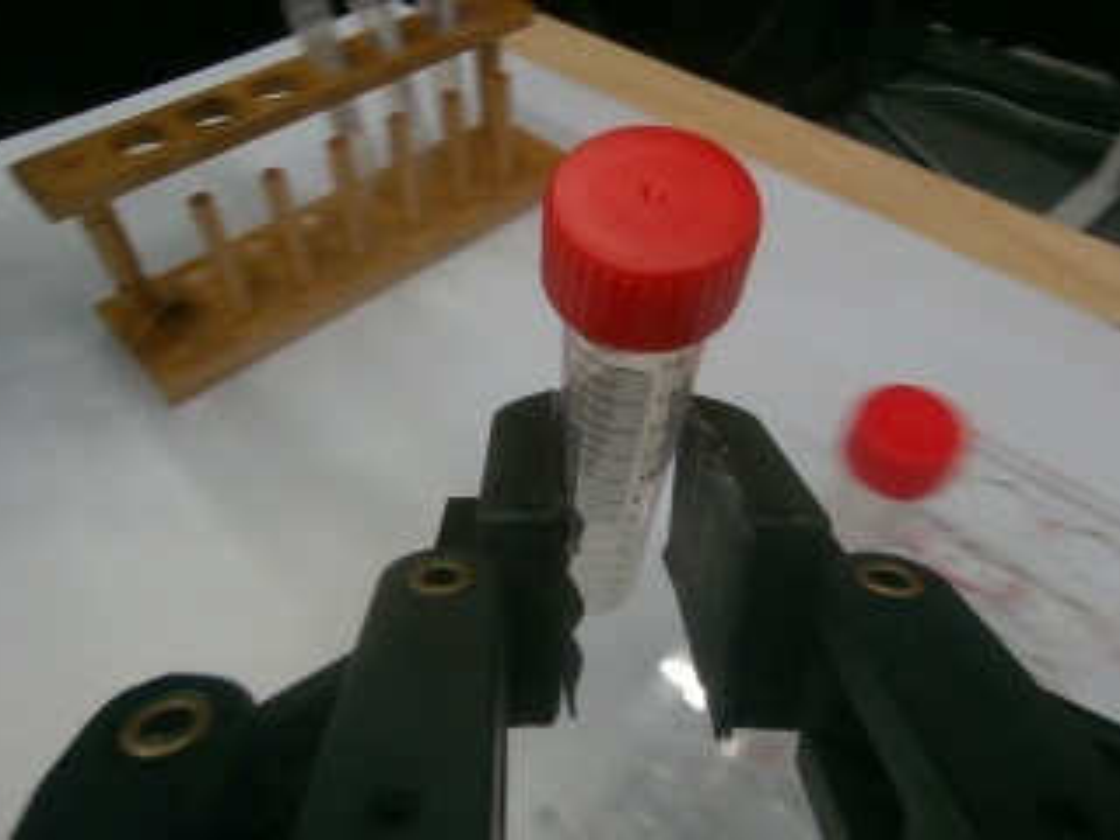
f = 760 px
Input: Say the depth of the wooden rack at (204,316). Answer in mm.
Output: 328 millimetres
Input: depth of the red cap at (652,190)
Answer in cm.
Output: 5.9 centimetres
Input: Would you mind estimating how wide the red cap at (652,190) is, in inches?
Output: 0.6 inches
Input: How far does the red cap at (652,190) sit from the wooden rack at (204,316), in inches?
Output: 12.3 inches
